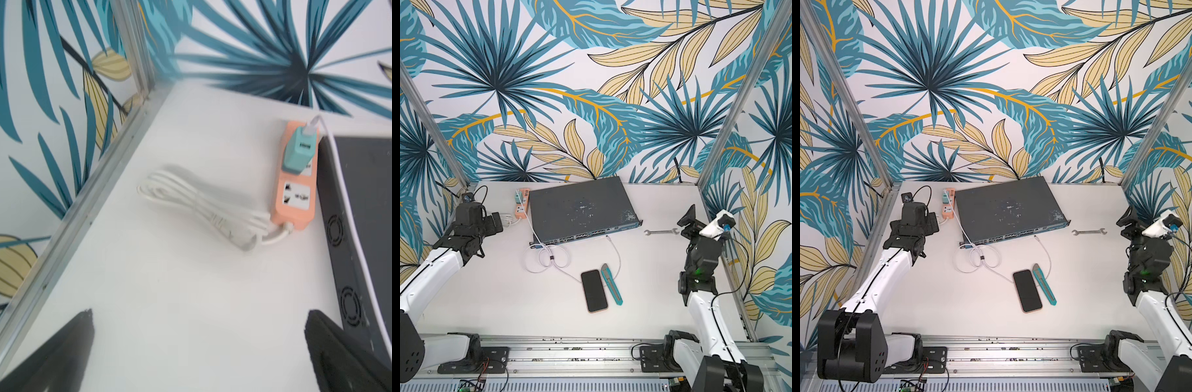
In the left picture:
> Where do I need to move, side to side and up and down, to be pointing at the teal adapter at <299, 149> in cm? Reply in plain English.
To point right at the teal adapter at <299, 149>, I need to shift 12.1 cm to the right and 1.5 cm up.
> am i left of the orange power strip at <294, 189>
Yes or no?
yes
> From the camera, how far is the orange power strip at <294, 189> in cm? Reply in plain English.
The camera is separated from the orange power strip at <294, 189> by 28.7 cm.
